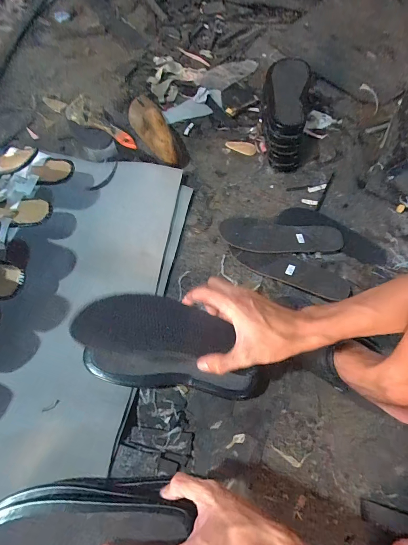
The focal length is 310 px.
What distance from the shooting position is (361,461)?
466 millimetres

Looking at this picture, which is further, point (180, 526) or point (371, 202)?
point (371, 202)

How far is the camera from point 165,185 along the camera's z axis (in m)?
0.664

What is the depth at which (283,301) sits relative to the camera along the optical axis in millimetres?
550

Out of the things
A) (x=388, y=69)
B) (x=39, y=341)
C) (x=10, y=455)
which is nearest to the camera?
(x=10, y=455)

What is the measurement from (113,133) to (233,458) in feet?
2.064

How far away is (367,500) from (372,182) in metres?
0.600

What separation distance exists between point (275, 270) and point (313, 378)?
194 millimetres

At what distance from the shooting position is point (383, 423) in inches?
18.97

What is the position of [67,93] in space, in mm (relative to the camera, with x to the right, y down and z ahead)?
(-353, -462, 797)

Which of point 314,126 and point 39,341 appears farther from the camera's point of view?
point 314,126

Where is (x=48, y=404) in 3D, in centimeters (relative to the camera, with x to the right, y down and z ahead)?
(-22.7, 19.2, 44.9)

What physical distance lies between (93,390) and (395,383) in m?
0.414

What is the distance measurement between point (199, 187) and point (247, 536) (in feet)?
1.919

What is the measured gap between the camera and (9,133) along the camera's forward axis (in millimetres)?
747

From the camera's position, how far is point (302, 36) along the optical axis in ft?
3.112

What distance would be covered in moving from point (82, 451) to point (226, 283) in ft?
0.994

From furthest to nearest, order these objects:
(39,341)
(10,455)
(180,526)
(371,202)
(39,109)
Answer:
1. (39,109)
2. (371,202)
3. (39,341)
4. (10,455)
5. (180,526)

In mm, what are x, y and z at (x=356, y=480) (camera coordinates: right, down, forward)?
(224, 307, 455)

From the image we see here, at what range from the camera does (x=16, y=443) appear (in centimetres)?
41.9

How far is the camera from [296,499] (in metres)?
0.435

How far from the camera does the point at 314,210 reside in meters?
0.666

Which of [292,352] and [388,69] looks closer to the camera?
[292,352]
